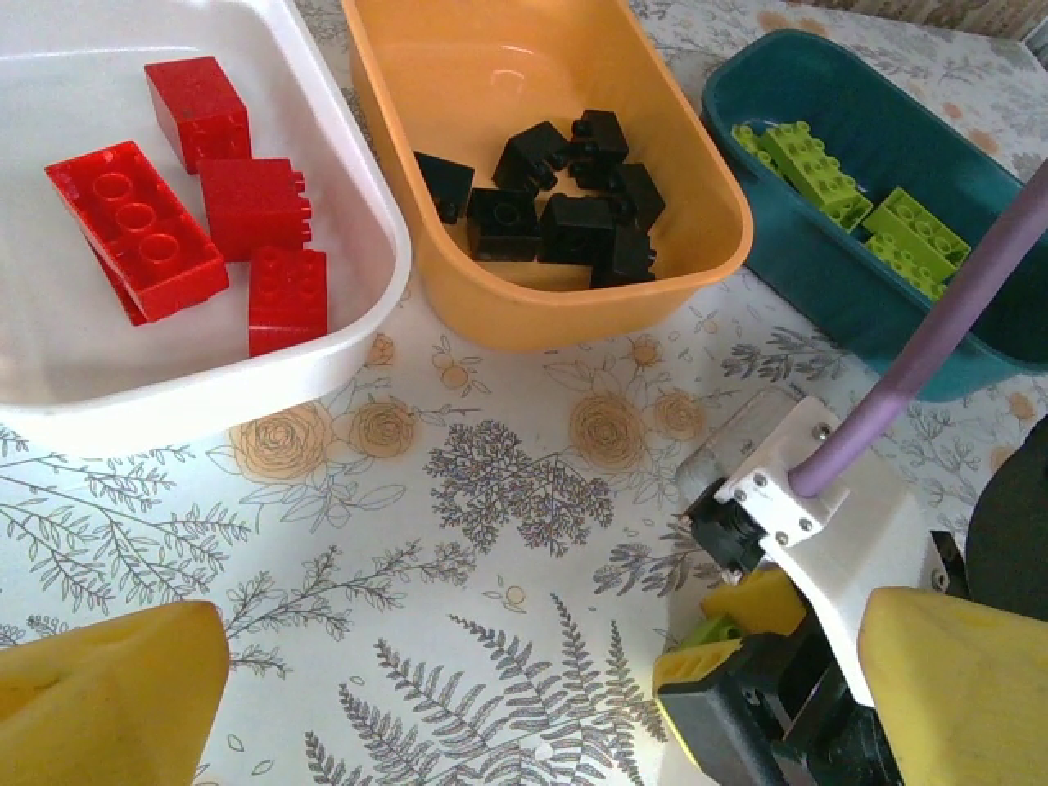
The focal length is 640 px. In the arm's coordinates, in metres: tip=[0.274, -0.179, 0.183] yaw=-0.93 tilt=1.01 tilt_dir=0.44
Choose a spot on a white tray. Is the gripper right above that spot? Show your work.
White tray: pixel (74, 53)
Going straight down, the gripper lands at: (405, 709)
Error right in the image ~ -0.190 m
Error up in the image ~ 0.287 m
Image right, in the arm's axes = (cos(yaw), sin(yaw)) = (cos(-0.93), sin(-0.93)) = (0.598, -0.802)
Image up, in the arm's axes = (-sin(yaw), cos(yaw)) = (0.802, 0.598)
Move = error right * image right + error up * image up = -0.190 * (0.598, -0.802) + 0.287 * (0.802, 0.598) = (0.117, 0.324) m
Goal = tip + move = (0.274, -0.179) + (0.117, 0.324) = (0.391, 0.145) m
Length of the move = sqrt(0.117**2 + 0.324**2) = 0.344 m
Lined up (within 0.02 m)? 0.344 >= 0.02, so no
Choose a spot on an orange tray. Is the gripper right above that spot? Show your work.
Orange tray: pixel (452, 74)
Going straight down, the gripper lands at: (405, 709)
Error right in the image ~ -0.004 m
Error up in the image ~ 0.347 m
Image right, in the arm's axes = (cos(yaw), sin(yaw)) = (cos(-0.93), sin(-0.93)) = (0.598, -0.802)
Image up, in the arm's axes = (-sin(yaw), cos(yaw)) = (0.802, 0.598)
Move = error right * image right + error up * image up = -0.004 * (0.598, -0.802) + 0.347 * (0.802, 0.598) = (0.276, 0.211) m
Goal = tip + move = (0.274, -0.179) + (0.276, 0.211) = (0.550, 0.032) m
Length of the move = sqrt(0.276**2 + 0.211**2) = 0.347 m
Lined up (within 0.02 m)? 0.347 >= 0.02, so no
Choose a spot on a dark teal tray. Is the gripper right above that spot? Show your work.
Dark teal tray: pixel (788, 77)
Going straight down, the gripper lands at: (405, 709)
Error right in the image ~ 0.214 m
Error up in the image ~ 0.378 m
Image right, in the arm's axes = (cos(yaw), sin(yaw)) = (cos(-0.93), sin(-0.93)) = (0.598, -0.802)
Image up, in the arm's axes = (-sin(yaw), cos(yaw)) = (0.802, 0.598)
Move = error right * image right + error up * image up = 0.214 * (0.598, -0.802) + 0.378 * (0.802, 0.598) = (0.431, 0.054) m
Goal = tip + move = (0.274, -0.179) + (0.431, 0.054) = (0.705, -0.125) m
Length of the move = sqrt(0.431**2 + 0.054**2) = 0.434 m
Lined up (within 0.02 m)? 0.434 >= 0.02, so no
